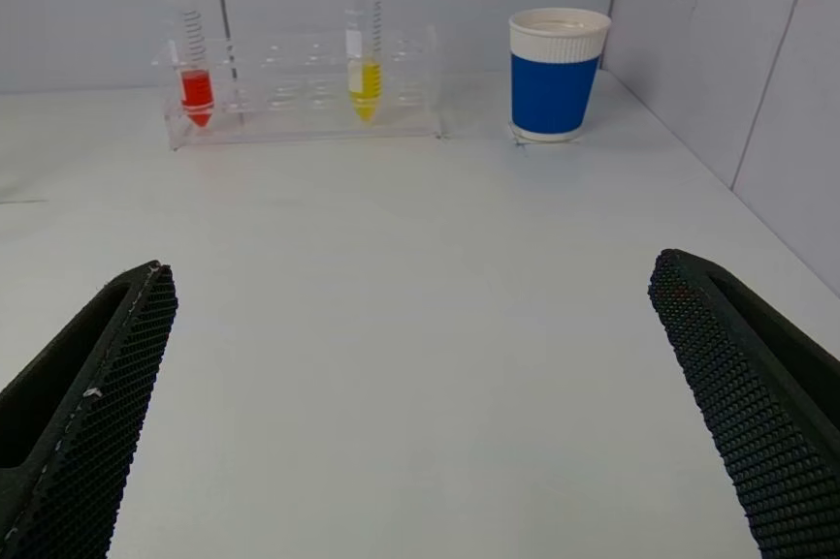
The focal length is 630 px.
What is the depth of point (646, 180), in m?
0.469
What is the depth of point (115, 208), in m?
0.467
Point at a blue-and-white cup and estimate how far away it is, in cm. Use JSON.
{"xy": [556, 101], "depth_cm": 50.1}
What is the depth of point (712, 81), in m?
0.473
